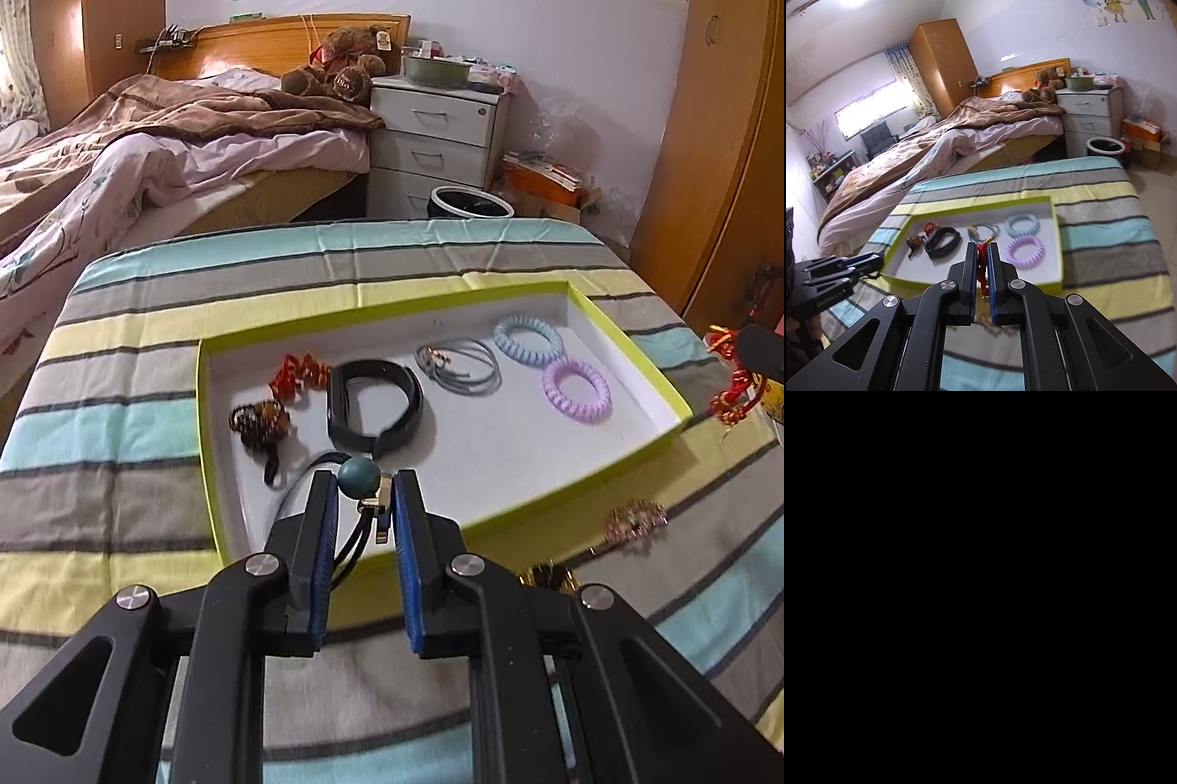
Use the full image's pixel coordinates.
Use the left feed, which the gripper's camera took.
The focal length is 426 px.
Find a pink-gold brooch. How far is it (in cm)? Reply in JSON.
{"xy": [636, 522], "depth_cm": 19.5}
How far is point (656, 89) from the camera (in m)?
1.04
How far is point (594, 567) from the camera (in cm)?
18.0
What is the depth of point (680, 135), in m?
0.94
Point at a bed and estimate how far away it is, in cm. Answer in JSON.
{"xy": [27, 201], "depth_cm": 60.8}
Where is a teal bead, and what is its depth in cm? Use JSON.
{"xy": [361, 477], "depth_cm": 12.1}
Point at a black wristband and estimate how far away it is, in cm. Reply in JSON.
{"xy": [373, 404], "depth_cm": 25.0}
